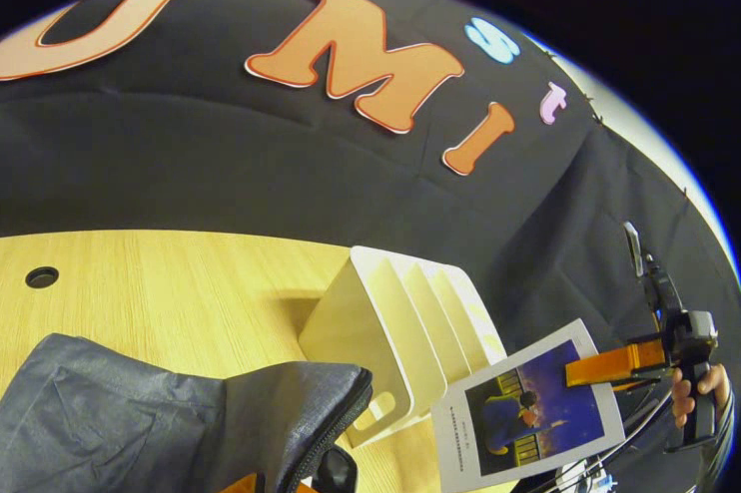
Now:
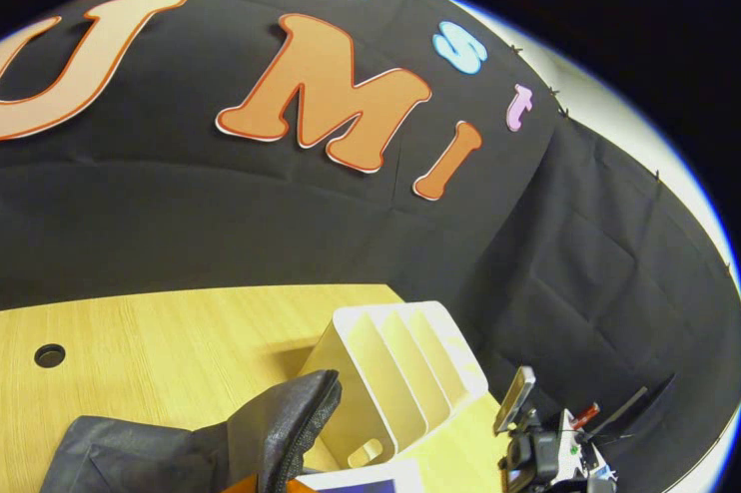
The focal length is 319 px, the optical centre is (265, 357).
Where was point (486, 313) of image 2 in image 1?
[506, 301]
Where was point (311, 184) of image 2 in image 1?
[337, 135]
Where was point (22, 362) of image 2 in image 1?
[12, 283]
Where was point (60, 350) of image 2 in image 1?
[54, 273]
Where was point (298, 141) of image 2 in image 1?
[326, 91]
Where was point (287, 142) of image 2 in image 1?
[315, 90]
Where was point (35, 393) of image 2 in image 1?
[17, 314]
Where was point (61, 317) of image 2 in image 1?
[62, 243]
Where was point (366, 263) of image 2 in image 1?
[387, 230]
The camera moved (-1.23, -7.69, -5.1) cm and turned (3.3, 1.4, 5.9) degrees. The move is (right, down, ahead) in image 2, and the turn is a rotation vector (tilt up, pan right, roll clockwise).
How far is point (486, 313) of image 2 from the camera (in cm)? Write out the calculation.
Match in image 1: (506, 301)
Lens distortion: too large to triangulate
Depth ≈ 117.0 cm
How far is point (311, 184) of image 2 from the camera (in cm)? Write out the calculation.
Match in image 1: (337, 135)
Lens distortion: too large to triangulate
Depth ≈ 52.9 cm
